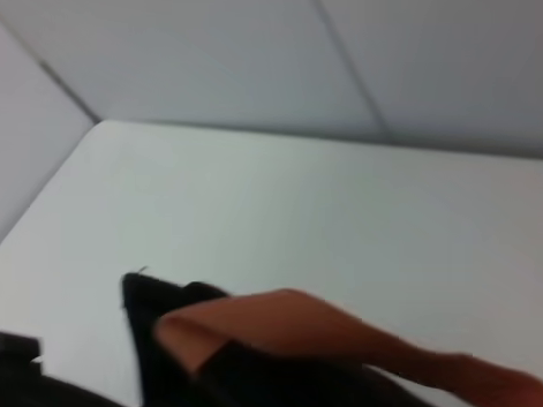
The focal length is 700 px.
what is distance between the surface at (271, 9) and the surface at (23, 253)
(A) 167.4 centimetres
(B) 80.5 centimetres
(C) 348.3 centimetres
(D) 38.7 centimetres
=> (D) 38.7 centimetres
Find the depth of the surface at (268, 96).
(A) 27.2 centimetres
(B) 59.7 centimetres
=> (B) 59.7 centimetres
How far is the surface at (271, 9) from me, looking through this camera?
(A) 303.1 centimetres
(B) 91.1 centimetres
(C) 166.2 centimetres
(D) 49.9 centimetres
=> (D) 49.9 centimetres
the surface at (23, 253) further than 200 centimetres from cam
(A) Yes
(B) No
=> (B) No
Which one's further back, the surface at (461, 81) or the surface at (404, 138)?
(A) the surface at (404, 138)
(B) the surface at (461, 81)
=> (A) the surface at (404, 138)
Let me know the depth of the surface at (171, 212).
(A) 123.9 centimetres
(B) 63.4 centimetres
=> (B) 63.4 centimetres
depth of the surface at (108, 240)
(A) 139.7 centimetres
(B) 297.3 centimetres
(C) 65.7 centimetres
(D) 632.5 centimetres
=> (C) 65.7 centimetres
